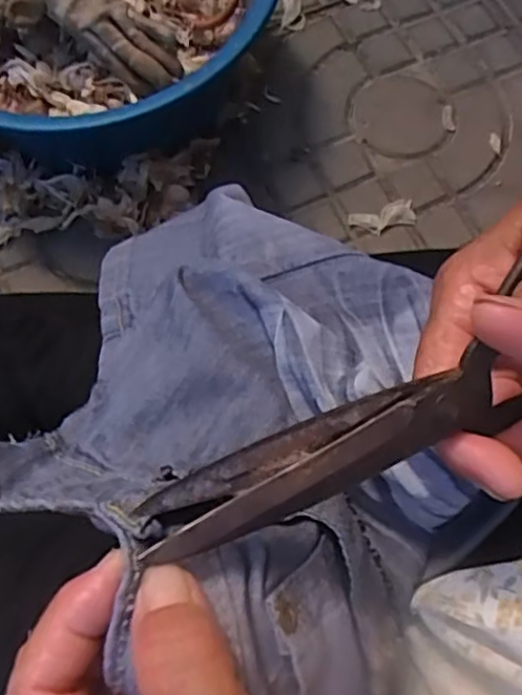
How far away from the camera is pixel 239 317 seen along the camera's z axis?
0.971 ft

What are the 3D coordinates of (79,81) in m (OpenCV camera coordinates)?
(-0.154, -0.226, 0.548)

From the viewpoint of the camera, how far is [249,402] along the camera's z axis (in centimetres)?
26.5

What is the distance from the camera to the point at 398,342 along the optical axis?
310mm

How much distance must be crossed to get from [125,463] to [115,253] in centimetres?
19.5

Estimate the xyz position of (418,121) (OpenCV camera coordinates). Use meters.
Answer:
(0.148, -0.213, 0.628)

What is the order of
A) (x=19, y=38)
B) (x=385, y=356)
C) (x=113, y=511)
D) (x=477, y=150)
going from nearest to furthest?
(x=113, y=511), (x=385, y=356), (x=19, y=38), (x=477, y=150)

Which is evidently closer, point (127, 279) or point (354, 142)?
point (127, 279)

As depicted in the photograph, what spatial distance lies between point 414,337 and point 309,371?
6.3cm

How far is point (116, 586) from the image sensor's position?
177 millimetres

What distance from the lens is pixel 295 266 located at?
0.331 metres

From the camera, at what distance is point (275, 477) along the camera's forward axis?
0.192 meters

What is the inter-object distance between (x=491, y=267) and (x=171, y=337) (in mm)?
129

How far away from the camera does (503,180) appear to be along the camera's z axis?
0.610 m

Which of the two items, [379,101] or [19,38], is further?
[379,101]

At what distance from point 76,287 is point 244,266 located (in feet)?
0.972

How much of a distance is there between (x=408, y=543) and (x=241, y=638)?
0.122 m

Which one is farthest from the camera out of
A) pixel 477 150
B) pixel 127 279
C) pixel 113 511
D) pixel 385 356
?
pixel 477 150

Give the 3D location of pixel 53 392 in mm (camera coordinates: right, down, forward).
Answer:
(-120, 26, 384)

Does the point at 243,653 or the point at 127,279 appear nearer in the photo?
the point at 243,653

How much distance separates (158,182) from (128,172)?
0.087 ft

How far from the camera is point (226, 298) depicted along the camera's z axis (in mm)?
295

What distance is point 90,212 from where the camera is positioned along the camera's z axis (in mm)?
564
